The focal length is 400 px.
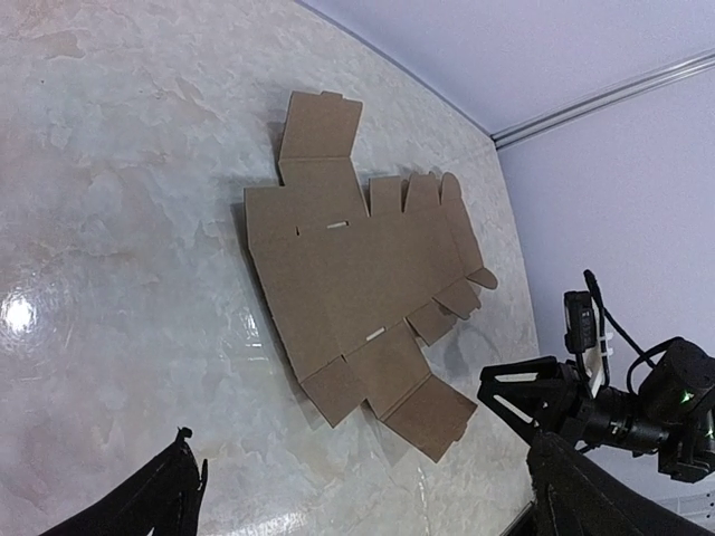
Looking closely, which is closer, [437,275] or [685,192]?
[437,275]

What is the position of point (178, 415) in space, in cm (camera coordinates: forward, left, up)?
(21.2, 11.0, -9.0)

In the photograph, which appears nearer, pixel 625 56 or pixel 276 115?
pixel 276 115

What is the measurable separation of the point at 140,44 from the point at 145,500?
0.313m

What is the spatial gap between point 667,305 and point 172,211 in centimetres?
78.7

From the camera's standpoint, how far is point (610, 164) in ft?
2.240

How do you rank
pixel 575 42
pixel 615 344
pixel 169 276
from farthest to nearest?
1. pixel 615 344
2. pixel 575 42
3. pixel 169 276

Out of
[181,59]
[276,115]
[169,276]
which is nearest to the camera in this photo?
[169,276]

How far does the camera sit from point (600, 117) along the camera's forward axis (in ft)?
2.295

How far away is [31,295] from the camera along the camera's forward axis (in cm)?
16.4

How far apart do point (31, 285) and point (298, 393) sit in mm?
198

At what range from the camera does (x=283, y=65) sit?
1.174ft

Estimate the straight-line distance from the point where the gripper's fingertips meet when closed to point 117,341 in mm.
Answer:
174

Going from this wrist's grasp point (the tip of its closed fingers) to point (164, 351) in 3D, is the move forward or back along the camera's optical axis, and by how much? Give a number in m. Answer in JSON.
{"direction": "forward", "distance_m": 0.123}

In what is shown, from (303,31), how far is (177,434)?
424 mm

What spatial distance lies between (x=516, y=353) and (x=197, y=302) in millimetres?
524

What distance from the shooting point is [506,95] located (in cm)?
69.0

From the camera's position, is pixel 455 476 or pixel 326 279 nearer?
pixel 326 279

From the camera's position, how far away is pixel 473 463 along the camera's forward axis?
0.434m

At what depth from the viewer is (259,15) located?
1.150 ft

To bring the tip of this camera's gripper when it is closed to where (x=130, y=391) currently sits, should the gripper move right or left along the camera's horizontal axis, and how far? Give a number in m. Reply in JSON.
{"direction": "left", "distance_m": 0.133}

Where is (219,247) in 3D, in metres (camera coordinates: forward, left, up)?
(0.265, 0.097, 0.015)

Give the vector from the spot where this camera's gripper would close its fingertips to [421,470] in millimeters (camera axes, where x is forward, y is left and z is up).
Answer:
(267, -62, -154)

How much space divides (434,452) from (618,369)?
0.558 meters

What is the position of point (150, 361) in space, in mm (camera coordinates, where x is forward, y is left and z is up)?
(209, 124, -55)

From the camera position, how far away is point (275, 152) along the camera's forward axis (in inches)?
12.81

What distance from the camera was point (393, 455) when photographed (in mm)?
338
